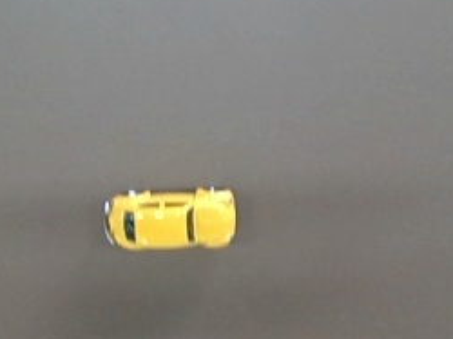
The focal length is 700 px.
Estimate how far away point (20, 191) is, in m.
0.597
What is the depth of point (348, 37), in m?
0.562
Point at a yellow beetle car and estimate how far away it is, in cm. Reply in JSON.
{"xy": [142, 222], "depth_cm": 56.7}
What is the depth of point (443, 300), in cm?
62.0
